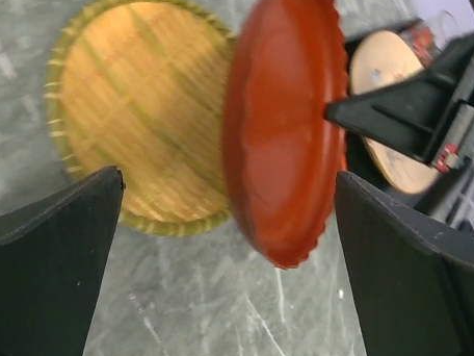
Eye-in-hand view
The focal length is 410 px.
Tell me the distance between the camera and the woven yellow plate at (136,111). [cm]
28.2 cm
How far must I translate sideways so my jaws align with the woven yellow plate at (136,111)? [cm]
left: 7.0 cm
